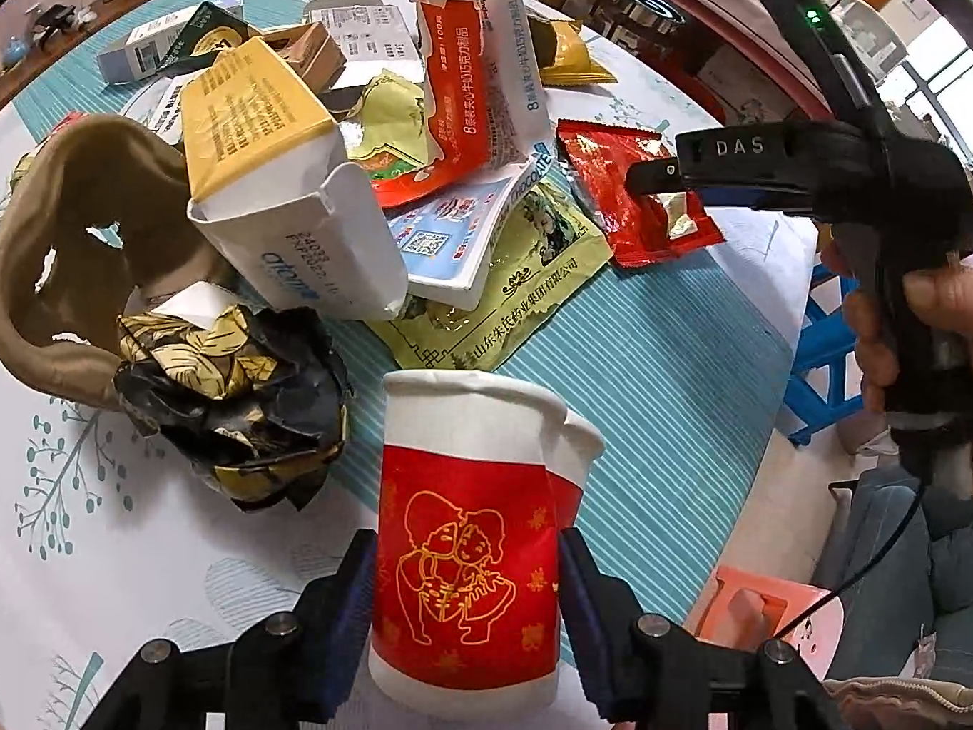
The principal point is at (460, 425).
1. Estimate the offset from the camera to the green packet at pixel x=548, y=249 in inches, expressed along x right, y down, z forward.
[1.4, -2.9, 6.6]
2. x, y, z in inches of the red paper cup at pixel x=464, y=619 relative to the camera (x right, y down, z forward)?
[0.0, 1.6, 3.5]
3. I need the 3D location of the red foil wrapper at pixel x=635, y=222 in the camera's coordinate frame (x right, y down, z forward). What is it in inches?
[3.5, -4.2, 7.6]
